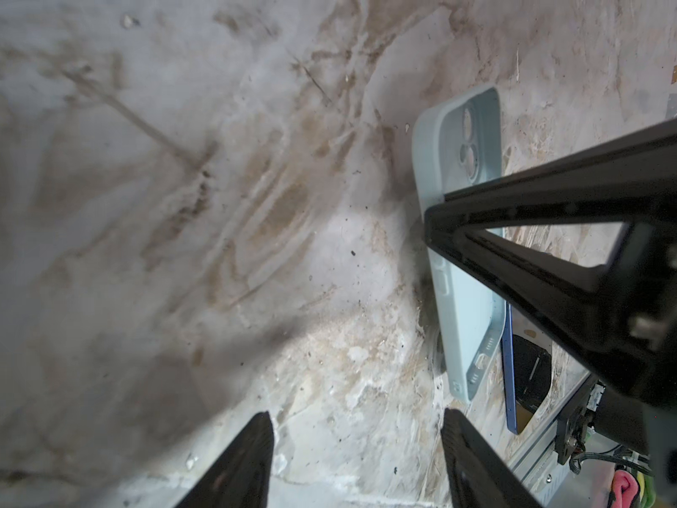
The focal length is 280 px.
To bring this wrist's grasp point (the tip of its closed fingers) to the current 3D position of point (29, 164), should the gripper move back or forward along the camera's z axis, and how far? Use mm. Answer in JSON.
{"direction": "back", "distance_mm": 17}

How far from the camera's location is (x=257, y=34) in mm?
98

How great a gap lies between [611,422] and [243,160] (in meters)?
0.51

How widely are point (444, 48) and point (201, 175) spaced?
5.16 inches

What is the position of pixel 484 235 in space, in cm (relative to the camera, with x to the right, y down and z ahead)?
(5.6, -0.7, 10.5)

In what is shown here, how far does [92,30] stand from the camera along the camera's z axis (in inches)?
3.09

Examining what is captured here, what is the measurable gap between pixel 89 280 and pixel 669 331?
15.0 cm

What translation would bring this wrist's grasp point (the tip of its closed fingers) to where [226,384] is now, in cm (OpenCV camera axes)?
(-4.6, -1.1, 1.3)

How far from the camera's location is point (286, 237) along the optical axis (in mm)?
111

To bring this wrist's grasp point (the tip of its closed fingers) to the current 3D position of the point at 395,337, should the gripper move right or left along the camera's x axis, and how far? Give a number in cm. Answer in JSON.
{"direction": "right", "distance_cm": 2.5}

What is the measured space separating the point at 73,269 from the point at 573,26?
33.1 cm

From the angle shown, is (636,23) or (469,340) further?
(636,23)

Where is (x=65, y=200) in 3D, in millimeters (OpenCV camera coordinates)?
(-69, -13, 79)

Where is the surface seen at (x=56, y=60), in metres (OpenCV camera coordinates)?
(-0.067, -0.043, 0.076)

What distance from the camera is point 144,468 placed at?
3.70 inches

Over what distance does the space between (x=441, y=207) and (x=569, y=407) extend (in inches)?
15.04

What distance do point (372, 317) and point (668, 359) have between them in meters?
0.10

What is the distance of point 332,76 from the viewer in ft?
0.37

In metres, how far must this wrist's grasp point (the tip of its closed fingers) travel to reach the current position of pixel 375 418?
0.06

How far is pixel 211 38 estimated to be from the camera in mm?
92

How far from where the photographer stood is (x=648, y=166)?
60 millimetres

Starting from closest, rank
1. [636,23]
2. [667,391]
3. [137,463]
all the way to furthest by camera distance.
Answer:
[667,391]
[137,463]
[636,23]

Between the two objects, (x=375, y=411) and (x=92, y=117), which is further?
(x=375, y=411)

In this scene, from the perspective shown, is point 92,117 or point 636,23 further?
point 636,23

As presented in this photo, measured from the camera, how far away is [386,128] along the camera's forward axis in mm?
130

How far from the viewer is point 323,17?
0.11 meters

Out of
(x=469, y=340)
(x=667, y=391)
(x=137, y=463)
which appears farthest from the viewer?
(x=469, y=340)
